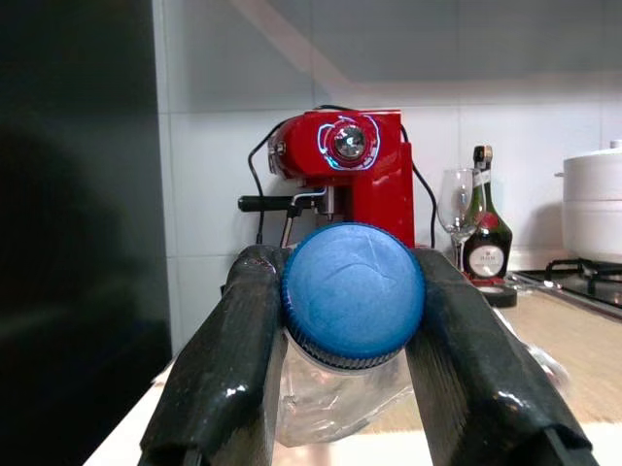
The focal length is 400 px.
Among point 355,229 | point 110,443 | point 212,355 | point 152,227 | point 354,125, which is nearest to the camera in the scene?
point 212,355

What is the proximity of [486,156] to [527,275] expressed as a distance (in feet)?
0.740

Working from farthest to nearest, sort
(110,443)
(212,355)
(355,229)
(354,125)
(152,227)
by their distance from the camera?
(152,227)
(354,125)
(110,443)
(355,229)
(212,355)

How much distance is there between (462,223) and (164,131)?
23.59 inches

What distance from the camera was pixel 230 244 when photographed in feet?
2.636

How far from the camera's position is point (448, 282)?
8.0 centimetres

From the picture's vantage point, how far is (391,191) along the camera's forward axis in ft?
1.894

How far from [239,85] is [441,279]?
2.599ft

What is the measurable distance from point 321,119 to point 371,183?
119mm

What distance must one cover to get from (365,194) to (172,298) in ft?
1.548

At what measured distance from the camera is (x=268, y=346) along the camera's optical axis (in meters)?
0.065

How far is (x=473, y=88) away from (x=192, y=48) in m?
0.577

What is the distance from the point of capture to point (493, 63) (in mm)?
810

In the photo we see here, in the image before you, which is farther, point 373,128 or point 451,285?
point 373,128

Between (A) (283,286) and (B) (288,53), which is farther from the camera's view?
(B) (288,53)

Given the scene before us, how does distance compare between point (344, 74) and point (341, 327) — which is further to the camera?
point (344, 74)

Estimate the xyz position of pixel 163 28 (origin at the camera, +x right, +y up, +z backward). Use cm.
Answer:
(-29.7, 41.3, -77.9)

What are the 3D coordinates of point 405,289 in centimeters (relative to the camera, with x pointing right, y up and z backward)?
(1.9, -1.1, -7.9)

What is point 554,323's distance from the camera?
466mm

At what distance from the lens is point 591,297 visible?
540 millimetres

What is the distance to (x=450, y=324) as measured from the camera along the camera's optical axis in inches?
2.68

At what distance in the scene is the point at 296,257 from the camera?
8.4cm

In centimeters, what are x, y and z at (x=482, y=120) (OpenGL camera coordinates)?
(35.0, 23.6, -80.7)
